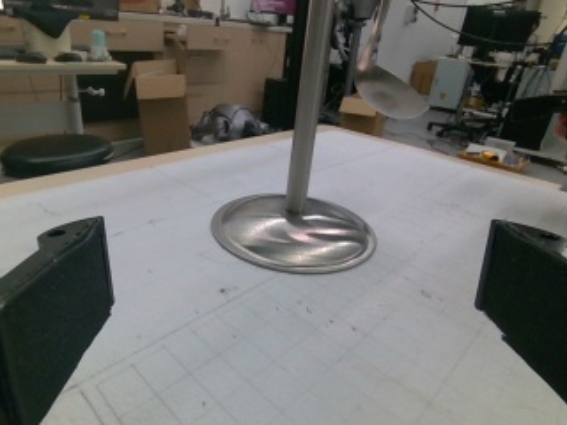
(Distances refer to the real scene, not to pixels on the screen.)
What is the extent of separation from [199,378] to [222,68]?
2.990 meters

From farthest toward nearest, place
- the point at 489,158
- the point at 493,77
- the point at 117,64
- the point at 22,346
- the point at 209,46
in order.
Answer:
the point at 493,77 → the point at 209,46 → the point at 489,158 → the point at 117,64 → the point at 22,346

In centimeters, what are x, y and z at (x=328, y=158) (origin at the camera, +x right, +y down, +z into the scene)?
(6.8, -8.3, 59.6)

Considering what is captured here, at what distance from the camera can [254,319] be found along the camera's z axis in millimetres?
242

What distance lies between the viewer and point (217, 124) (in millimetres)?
2597

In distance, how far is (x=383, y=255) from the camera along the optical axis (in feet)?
1.098

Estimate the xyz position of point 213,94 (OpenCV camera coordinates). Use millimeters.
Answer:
(-540, -902, 2912)

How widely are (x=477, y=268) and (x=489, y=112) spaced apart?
3.842 meters

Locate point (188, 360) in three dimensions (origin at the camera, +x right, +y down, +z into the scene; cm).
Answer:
(-5.2, 8.0, 20.5)

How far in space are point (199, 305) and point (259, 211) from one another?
0.454 feet

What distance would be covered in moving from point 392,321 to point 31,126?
2.000m

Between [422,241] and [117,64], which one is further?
[117,64]

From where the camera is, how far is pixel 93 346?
0.205 metres

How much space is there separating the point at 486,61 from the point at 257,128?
2.413 metres

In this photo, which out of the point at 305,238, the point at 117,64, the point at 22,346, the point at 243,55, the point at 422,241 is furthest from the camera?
the point at 243,55

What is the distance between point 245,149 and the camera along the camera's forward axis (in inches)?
23.27

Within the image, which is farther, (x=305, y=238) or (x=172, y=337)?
(x=305, y=238)

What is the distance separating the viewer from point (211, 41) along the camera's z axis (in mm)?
2757

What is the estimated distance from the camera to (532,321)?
8.4 centimetres

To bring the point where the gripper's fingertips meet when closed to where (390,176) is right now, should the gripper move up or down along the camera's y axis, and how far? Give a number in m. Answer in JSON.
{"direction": "up", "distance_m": 0.058}

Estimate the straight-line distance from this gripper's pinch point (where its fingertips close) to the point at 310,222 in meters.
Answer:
0.244

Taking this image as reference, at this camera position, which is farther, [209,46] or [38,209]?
[209,46]

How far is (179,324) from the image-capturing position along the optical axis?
22.9 cm

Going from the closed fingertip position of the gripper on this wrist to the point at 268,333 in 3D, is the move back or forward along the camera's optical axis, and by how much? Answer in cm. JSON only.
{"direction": "forward", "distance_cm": 11.8}

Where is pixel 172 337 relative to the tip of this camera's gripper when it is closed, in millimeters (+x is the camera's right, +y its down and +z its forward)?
(-66, 65, 105)

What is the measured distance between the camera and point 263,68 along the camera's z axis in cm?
322.8

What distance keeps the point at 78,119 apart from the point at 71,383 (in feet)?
6.211
